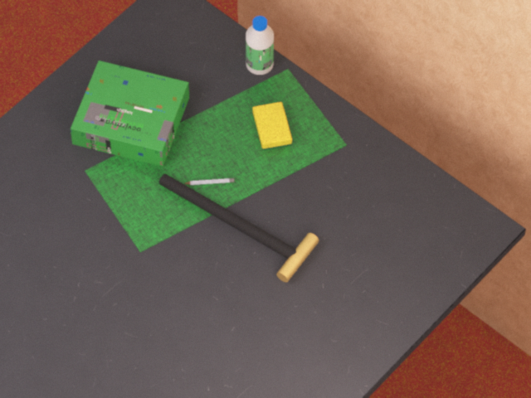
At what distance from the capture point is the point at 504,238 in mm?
4195

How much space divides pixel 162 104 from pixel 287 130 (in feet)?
0.852

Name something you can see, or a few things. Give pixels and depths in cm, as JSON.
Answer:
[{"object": "pencil", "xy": [211, 182], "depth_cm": 425.3}, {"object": "bottle", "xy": [260, 46], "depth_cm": 432.4}]

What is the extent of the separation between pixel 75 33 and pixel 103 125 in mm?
1379

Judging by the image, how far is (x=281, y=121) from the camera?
431.1cm

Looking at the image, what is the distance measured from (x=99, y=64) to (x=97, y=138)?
6.94 inches

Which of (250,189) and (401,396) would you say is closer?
(250,189)

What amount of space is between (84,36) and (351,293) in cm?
171.8

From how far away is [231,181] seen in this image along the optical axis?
4.255m

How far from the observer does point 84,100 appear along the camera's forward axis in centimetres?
429.7

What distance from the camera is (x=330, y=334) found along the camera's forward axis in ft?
13.377

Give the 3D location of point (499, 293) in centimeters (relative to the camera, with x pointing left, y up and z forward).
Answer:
(-55.3, -22.2, 498.5)

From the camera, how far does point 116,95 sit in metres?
4.304

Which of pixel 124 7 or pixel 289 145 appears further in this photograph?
pixel 124 7

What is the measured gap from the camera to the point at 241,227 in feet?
13.711

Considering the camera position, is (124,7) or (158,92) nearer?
(158,92)

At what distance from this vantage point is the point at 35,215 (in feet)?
13.843

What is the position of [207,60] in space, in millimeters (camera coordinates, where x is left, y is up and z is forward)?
(121, 291, 4426)
